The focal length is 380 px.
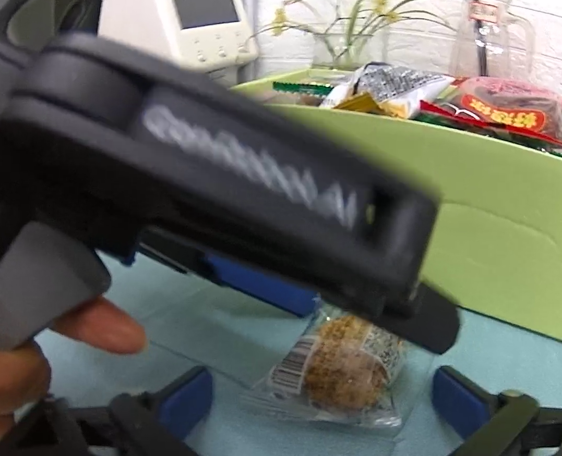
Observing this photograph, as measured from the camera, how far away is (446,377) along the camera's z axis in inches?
4.45

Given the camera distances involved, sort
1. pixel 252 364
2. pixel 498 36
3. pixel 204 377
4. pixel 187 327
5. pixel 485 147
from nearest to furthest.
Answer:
pixel 204 377 < pixel 485 147 < pixel 252 364 < pixel 187 327 < pixel 498 36

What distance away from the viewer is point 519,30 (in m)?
0.432

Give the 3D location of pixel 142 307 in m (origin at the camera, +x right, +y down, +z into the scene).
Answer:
(-0.079, 0.042, 0.207)

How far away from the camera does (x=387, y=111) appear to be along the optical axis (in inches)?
7.42

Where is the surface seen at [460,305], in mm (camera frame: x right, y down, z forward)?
(93, 39, 183)

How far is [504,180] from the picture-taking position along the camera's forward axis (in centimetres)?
14.4

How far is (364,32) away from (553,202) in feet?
1.674

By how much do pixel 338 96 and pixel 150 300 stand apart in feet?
0.504

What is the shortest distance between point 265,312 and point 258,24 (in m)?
0.758

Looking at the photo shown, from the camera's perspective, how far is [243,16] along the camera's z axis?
0.741 metres

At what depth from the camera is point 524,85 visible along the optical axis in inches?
7.53

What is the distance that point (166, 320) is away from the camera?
0.645 feet

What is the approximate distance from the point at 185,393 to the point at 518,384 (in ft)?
0.461

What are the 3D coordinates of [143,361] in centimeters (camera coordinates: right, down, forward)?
(-6.8, 6.2, 17.2)

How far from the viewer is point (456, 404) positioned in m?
0.104

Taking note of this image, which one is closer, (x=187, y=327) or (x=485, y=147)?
(x=485, y=147)

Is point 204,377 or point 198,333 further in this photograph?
point 198,333

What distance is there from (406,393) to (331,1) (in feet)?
2.379

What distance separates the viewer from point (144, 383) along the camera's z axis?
6.30 inches

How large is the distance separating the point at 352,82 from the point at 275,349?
0.466ft

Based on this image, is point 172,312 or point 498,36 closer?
point 172,312

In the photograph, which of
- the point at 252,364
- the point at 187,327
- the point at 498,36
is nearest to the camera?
the point at 252,364
